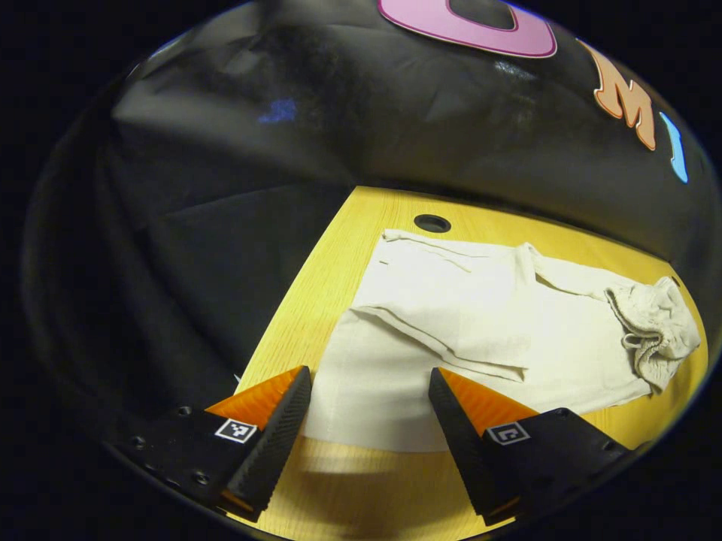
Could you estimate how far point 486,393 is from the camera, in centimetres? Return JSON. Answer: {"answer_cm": 9.7}
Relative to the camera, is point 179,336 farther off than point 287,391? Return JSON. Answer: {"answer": true}
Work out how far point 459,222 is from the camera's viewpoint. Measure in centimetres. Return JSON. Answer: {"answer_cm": 33.9}
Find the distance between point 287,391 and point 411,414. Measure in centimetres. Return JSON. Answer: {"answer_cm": 7.9}
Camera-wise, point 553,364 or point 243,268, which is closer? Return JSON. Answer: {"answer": "point 553,364"}
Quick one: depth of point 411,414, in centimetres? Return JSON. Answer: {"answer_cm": 12.5}
